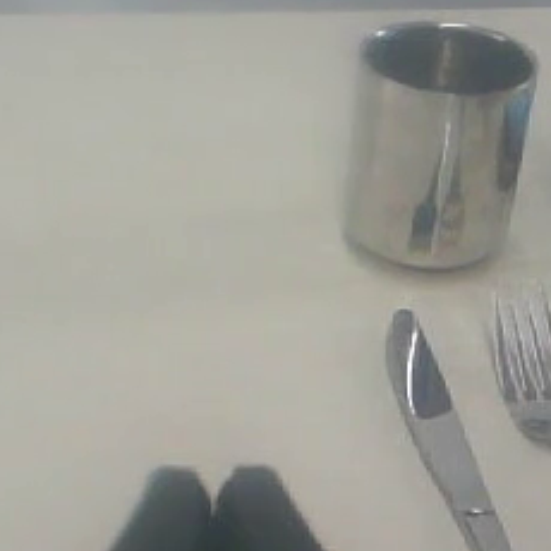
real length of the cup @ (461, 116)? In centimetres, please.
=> About 10 cm
